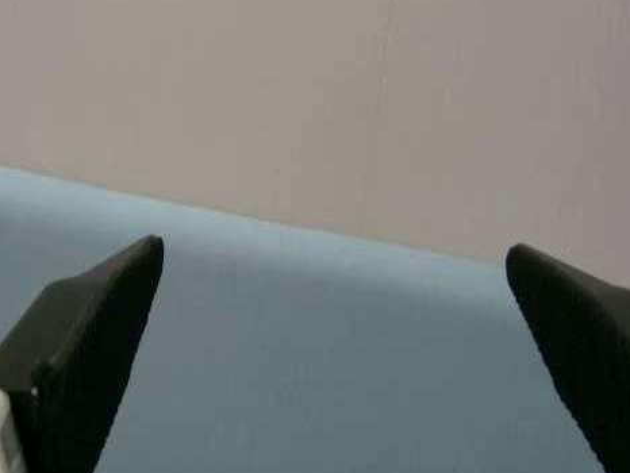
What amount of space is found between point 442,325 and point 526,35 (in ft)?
1.156

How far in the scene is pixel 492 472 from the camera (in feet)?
2.058

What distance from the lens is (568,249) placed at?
72.3 cm

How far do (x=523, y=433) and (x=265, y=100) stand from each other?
1.725ft

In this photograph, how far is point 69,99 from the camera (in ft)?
2.196

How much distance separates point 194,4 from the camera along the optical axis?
65.1 cm

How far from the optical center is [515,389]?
61.3 centimetres

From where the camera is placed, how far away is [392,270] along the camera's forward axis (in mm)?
600

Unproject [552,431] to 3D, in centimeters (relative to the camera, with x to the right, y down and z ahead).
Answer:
(33.5, 20.8, 62.4)

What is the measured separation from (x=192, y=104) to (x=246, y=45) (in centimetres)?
10.8

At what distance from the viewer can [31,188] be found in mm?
587

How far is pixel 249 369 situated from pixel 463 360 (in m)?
0.294

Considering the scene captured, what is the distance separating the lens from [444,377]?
60.7 cm

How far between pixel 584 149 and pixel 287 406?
0.543m

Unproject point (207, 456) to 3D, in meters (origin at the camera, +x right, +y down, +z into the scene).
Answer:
(-0.155, 0.236, 0.615)

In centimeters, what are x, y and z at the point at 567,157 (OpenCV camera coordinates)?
(39.2, -9.2, 70.0)

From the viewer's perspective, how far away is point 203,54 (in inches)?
26.23

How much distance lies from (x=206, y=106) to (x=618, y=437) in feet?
2.158
